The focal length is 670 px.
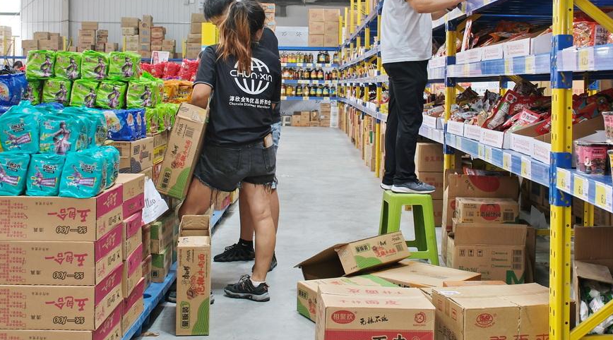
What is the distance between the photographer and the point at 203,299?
2.89 meters

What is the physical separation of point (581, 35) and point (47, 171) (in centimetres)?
201

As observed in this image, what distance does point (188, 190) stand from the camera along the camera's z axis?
3507 millimetres

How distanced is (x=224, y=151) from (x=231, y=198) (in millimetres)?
2632

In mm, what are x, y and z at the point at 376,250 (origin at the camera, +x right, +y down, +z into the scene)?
(333, 388, 3242)

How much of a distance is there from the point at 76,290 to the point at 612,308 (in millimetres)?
1842

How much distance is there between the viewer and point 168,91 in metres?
4.63

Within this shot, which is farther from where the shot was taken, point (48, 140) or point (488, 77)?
point (488, 77)

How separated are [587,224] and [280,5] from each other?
20.4 meters

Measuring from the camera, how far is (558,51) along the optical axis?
246 cm

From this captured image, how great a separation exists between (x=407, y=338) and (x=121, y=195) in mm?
1181

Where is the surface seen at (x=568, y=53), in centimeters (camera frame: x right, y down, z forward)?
(92, -41, 239)

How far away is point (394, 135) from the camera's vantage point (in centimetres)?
416

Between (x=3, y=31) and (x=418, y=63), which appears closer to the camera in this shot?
(x=418, y=63)

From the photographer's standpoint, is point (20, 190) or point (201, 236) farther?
point (201, 236)

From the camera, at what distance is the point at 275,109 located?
3.67 metres

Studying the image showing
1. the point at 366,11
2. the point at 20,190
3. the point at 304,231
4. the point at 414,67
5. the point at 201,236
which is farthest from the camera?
the point at 366,11

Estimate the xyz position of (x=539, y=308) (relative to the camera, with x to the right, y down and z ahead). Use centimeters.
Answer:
(86, 51, 254)

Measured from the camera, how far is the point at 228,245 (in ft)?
15.1

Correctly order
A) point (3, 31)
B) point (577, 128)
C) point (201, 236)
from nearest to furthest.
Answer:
point (577, 128) < point (201, 236) < point (3, 31)

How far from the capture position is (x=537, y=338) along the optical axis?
2554 millimetres

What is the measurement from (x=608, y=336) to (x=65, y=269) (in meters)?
1.96

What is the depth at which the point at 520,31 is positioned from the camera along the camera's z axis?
11.6 feet
